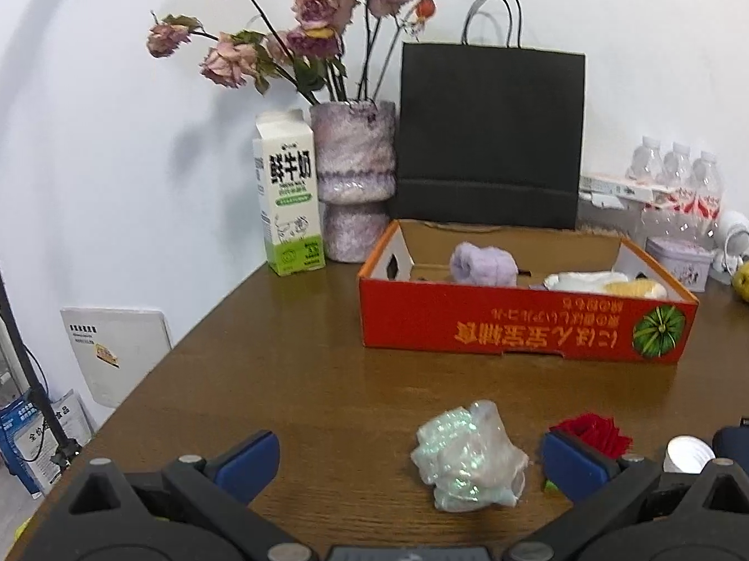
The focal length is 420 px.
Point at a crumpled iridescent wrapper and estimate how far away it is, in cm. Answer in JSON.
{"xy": [469, 472], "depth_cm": 21.9}
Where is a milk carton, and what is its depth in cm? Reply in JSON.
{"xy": [289, 200], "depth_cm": 53.0}
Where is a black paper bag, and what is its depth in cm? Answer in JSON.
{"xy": [492, 133], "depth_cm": 50.7}
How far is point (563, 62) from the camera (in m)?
0.440
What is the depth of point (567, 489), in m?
0.116
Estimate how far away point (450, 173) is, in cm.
54.0
